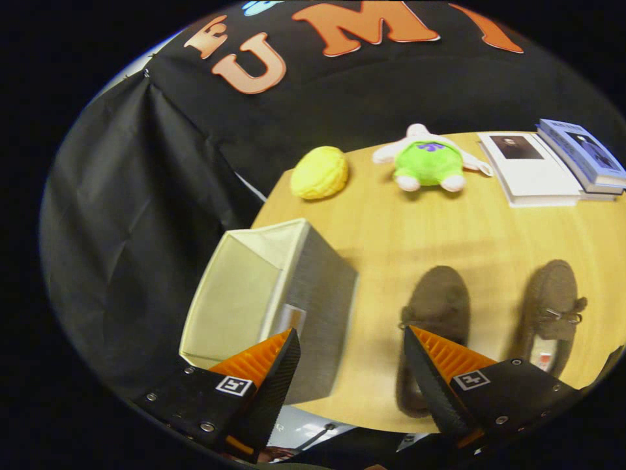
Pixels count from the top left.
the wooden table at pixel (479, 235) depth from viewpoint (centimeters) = 28
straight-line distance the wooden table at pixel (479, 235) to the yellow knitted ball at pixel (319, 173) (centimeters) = 38
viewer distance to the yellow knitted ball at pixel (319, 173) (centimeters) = 49
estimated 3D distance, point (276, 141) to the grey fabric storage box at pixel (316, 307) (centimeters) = 80
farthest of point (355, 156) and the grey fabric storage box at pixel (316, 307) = point (355, 156)
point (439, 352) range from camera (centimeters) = 8
